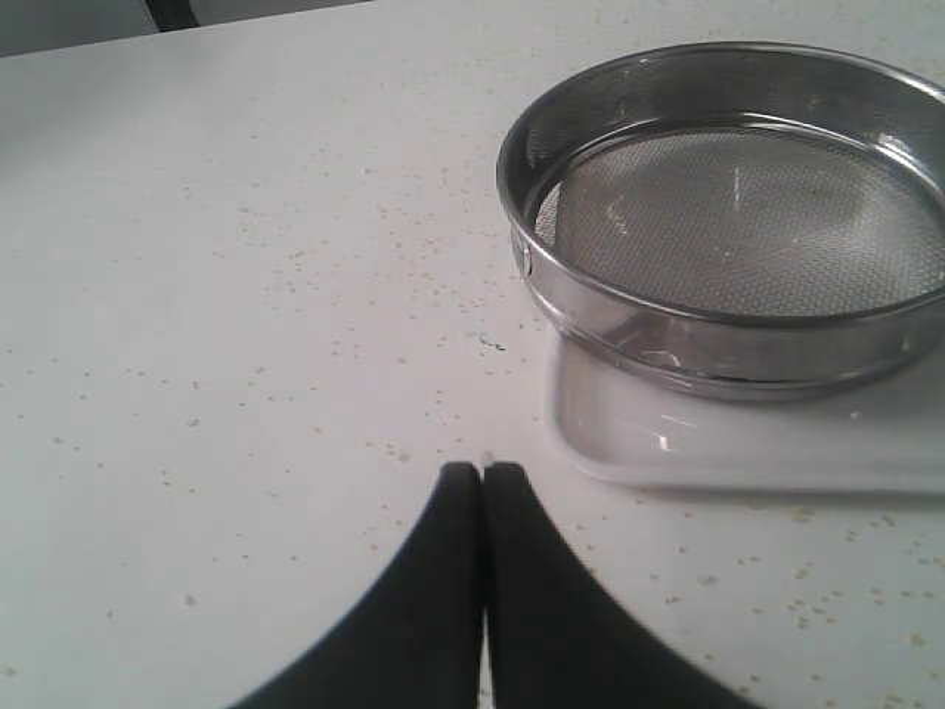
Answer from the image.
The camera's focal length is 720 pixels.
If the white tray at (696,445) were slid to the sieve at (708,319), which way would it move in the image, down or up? up
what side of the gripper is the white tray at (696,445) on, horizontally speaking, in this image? right
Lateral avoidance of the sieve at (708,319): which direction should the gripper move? left
